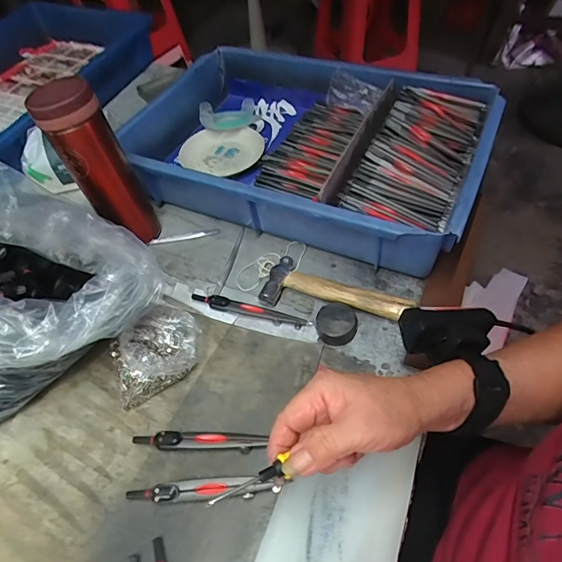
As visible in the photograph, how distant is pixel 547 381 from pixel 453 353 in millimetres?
67

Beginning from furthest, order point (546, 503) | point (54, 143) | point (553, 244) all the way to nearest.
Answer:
point (553, 244)
point (54, 143)
point (546, 503)

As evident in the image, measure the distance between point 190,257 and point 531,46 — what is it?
7.247 ft

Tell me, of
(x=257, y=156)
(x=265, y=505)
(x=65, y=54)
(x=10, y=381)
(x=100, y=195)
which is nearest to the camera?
(x=265, y=505)

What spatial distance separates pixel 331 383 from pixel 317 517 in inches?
4.66

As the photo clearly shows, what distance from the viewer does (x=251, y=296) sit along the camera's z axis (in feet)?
1.500

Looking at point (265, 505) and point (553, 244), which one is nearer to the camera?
point (265, 505)

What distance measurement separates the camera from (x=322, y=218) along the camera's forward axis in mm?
426

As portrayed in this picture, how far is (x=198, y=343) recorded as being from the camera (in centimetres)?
41.6

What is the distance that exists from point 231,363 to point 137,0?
7.906 feet

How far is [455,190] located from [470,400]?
0.274m

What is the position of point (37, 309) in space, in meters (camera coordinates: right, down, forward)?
(-0.197, 0.023, 0.339)

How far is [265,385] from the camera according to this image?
1.288ft

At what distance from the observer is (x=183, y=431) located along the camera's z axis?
0.372m

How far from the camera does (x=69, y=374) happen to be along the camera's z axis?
418 millimetres

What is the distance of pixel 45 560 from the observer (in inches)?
12.71

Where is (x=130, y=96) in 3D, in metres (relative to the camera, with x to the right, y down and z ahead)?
(-0.269, -0.329, 0.746)

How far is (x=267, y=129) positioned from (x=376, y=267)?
328 millimetres

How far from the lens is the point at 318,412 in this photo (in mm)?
274

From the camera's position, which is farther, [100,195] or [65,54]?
[65,54]

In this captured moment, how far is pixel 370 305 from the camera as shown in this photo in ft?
1.372

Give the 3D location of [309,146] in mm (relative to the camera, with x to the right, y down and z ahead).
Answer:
(39, -183, 568)

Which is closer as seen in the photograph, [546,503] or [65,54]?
[546,503]
